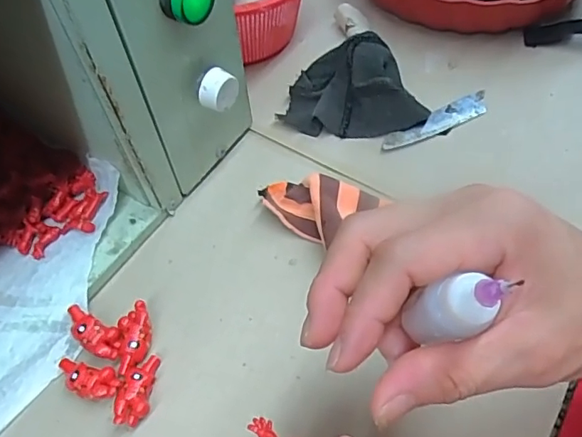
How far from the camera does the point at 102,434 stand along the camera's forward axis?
29.3 centimetres

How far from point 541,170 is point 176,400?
11.74 inches

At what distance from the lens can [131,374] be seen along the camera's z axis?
300mm

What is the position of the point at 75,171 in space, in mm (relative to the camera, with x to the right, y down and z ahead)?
(-149, -32, 361)

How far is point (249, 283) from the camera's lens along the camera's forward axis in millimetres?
342

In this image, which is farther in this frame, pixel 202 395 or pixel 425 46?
pixel 425 46

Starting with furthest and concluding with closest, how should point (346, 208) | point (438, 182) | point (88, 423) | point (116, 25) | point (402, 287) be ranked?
point (438, 182) → point (346, 208) → point (88, 423) → point (116, 25) → point (402, 287)

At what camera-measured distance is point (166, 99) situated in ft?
1.04

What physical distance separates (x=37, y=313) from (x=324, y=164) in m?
0.22

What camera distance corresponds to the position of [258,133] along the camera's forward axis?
411 mm

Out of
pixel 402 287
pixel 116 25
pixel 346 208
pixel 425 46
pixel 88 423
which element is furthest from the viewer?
pixel 425 46

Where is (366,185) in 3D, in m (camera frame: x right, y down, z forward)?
(0.055, -0.024, 0.382)

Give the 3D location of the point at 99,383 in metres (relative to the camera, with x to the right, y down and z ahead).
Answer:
(-0.108, 0.093, 0.296)

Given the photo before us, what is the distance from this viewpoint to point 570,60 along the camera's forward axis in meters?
0.44

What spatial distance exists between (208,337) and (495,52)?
1.109ft

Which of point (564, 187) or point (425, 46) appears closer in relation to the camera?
point (564, 187)

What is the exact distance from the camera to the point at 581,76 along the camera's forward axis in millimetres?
437

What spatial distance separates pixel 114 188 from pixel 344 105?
0.605 feet

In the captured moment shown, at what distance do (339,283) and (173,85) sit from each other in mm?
184

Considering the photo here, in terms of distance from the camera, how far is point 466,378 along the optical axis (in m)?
0.17

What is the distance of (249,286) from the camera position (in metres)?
0.34

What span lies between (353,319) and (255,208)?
204 mm

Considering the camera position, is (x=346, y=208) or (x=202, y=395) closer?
(x=202, y=395)
